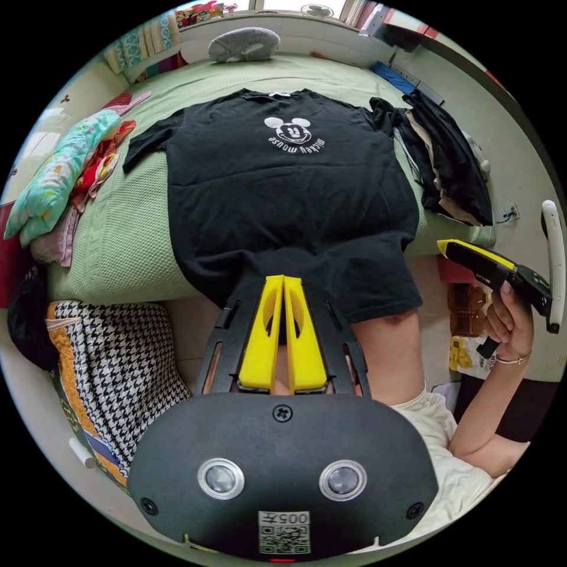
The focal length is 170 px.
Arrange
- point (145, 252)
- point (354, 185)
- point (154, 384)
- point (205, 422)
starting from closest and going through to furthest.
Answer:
point (205, 422), point (145, 252), point (354, 185), point (154, 384)

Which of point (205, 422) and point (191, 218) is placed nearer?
point (205, 422)

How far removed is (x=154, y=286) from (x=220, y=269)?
173 mm

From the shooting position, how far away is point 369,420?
43 millimetres

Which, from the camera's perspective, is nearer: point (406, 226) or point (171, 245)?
point (171, 245)

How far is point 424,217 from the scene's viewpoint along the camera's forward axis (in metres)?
0.34

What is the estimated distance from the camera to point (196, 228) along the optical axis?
0.28 m

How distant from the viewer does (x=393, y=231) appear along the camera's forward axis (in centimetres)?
33.0

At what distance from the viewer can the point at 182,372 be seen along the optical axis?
2.352 feet

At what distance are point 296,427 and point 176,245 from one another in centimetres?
34.3

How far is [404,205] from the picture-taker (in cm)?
32.5

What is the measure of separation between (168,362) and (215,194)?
0.74m

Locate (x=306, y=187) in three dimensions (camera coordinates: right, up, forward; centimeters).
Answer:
(4.3, 20.8, 30.7)

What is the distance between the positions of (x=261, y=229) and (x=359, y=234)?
0.678 ft

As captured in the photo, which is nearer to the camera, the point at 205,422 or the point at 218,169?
the point at 205,422

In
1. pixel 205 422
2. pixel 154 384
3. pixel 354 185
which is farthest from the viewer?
pixel 154 384

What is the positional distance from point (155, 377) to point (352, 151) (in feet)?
3.25

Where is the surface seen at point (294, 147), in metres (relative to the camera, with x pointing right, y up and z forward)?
(0.019, 0.331, 0.312)

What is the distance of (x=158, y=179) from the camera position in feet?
0.89

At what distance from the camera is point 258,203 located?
0.982ft

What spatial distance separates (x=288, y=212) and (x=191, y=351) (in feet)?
2.60

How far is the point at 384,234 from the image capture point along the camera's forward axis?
1.078 feet

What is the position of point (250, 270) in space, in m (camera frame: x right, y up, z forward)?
(-0.063, 0.032, 0.294)
